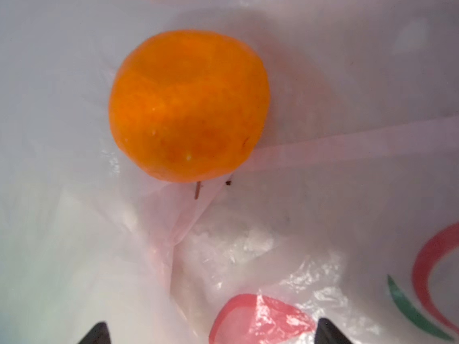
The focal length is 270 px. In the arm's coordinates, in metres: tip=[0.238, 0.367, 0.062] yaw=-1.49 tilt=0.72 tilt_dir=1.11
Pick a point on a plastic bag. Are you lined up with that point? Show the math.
Plastic bag: pixel (358, 93)
Spot straight below the gripper: (264, 275)
Offset right in the picture ~ 0.036 m
Offset up in the picture ~ 0.078 m
Picture right, in the arm's axes = (cos(yaw), sin(yaw)) = (cos(-1.49), sin(-1.49)) = (0.081, -0.997)
Picture up, in the arm's axes = (-sin(yaw), cos(yaw)) = (0.997, 0.081)
Move = offset right * picture right + offset up * picture up = 0.036 * (0.081, -0.997) + 0.078 * (0.997, 0.081) = (0.081, -0.030) m
Target = tip + move = (0.238, 0.367) + (0.081, -0.030) = (0.319, 0.337) m
Length of the move = sqrt(0.081**2 + (-0.030)**2) = 0.086 m
Lined up (within 0.02 m)? 0.086 >= 0.02, so no
